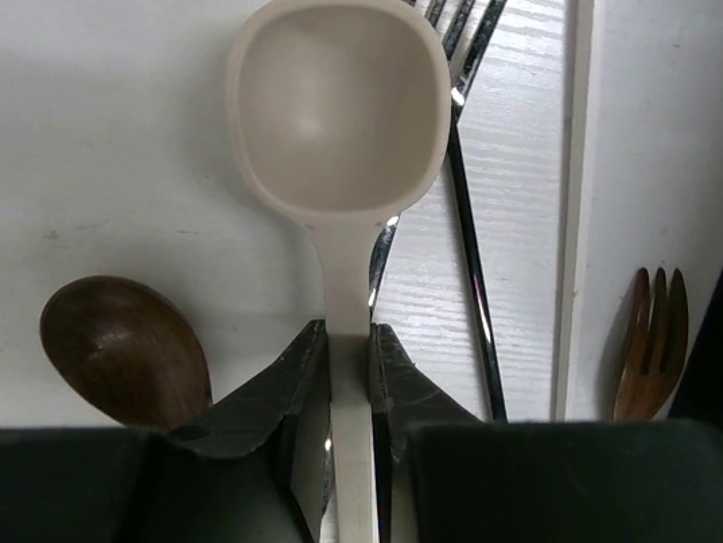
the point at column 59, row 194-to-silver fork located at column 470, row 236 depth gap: 1 in
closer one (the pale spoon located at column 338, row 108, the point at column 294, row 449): the point at column 294, row 449
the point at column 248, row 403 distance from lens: 3 in
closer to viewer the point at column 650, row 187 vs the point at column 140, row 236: the point at column 140, row 236
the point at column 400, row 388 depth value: 4 in
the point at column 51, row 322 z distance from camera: 5 in
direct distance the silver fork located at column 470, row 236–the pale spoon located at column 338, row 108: 2 in
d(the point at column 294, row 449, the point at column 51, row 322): 3 in
